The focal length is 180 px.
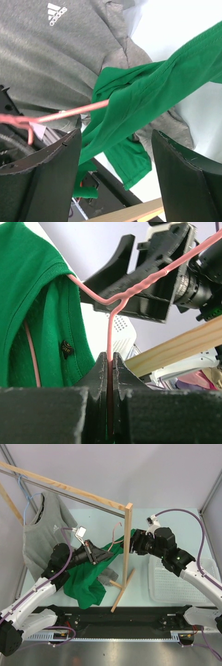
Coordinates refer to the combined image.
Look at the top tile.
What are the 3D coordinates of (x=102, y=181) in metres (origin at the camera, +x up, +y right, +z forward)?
(-0.207, -0.025, 0.530)

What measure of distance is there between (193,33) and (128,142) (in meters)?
0.297

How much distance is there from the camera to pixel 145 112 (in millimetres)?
162

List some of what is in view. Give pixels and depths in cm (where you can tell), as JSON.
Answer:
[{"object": "green fabric", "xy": [152, 87], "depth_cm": 13.9}, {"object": "pink wire", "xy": [60, 113]}]

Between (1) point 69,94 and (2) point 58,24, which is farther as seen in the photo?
(1) point 69,94

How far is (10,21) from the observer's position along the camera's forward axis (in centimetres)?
37.6

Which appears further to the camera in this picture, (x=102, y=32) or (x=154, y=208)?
(x=102, y=32)

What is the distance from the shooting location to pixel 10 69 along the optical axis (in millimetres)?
413

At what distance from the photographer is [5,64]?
40.4 centimetres

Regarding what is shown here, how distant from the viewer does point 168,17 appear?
1.551ft

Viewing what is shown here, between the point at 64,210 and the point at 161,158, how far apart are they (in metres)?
0.068

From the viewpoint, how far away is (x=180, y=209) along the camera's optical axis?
83mm

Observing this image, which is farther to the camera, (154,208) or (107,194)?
(107,194)

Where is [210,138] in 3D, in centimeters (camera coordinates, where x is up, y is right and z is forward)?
(-5.4, 19.5, 34.4)

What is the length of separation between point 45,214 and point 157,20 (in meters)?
0.534

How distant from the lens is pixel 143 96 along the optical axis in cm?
14.2

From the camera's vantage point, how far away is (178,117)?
39.0cm

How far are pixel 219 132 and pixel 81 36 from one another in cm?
39.3
